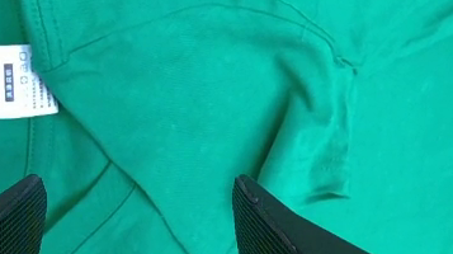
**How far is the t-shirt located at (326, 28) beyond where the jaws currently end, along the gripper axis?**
about 5.5 inches

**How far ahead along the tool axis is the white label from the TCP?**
about 2.3 inches

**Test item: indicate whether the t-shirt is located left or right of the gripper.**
right

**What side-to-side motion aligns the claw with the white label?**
2.0 inches left

